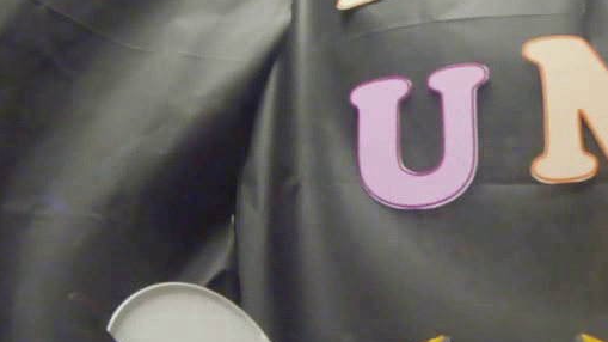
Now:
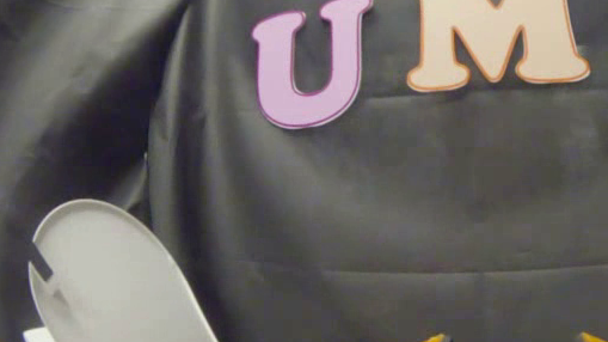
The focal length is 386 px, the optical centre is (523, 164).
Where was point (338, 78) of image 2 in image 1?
[451, 159]
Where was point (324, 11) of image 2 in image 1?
[433, 81]
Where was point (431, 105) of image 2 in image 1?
[554, 195]
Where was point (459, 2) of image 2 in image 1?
[584, 81]
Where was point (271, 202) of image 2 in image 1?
[374, 282]
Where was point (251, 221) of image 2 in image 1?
[349, 298]
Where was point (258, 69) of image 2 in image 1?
[359, 139]
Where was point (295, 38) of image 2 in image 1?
[400, 109]
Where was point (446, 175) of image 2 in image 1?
[571, 268]
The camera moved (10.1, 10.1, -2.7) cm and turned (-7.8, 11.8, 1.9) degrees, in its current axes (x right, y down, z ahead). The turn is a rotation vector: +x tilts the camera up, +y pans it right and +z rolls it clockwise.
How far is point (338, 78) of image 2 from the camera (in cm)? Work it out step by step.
Match in image 1: (451, 159)
Lens distortion: too large to triangulate
Depth ≈ 74.9 cm
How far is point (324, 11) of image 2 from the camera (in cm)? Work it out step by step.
Match in image 1: (433, 81)
Lens distortion: too large to triangulate
Depth ≈ 77.3 cm
